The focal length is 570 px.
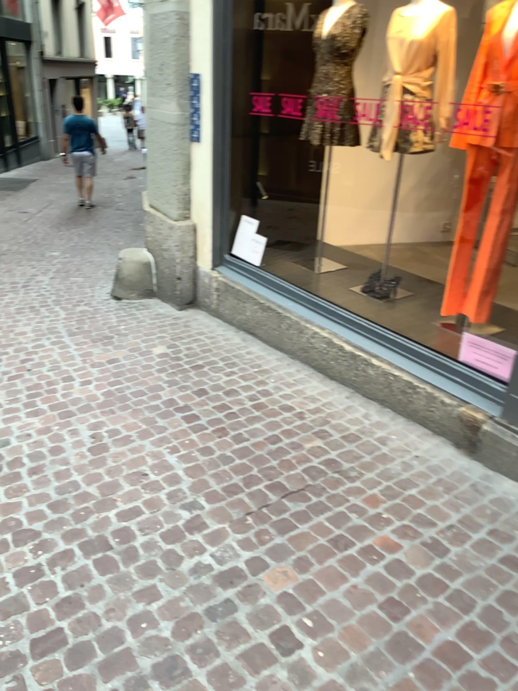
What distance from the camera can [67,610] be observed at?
1.90 meters

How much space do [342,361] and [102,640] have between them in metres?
2.00

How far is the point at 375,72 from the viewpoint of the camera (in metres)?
4.47

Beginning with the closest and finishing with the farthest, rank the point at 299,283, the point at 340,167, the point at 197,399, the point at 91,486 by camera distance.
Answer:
the point at 91,486 < the point at 197,399 < the point at 299,283 < the point at 340,167

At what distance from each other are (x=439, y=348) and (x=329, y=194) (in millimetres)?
2202

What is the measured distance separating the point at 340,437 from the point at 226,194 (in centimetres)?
218

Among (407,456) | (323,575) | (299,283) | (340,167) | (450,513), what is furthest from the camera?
(340,167)

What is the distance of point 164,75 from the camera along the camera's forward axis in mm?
4281

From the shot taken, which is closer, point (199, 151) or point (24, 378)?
point (24, 378)

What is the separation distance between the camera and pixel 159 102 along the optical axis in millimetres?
4320

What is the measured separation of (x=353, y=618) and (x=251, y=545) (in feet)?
1.58

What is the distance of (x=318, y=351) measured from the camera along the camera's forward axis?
11.5ft

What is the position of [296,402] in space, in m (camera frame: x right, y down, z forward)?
(0.22, 0.36, 3.21)

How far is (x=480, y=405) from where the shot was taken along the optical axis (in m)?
2.68

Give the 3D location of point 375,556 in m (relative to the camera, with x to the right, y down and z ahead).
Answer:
(0.43, 0.81, 2.12)

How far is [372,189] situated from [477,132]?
2113 mm

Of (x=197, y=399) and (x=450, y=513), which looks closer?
(x=450, y=513)

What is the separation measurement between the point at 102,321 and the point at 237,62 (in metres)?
2.13

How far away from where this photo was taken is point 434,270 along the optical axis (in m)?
4.40

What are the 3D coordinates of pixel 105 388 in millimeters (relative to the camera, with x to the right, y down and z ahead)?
(-907, 301, 3391)

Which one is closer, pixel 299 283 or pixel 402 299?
pixel 402 299

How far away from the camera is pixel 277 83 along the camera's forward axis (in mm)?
4105

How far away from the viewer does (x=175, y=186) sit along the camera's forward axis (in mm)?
4500
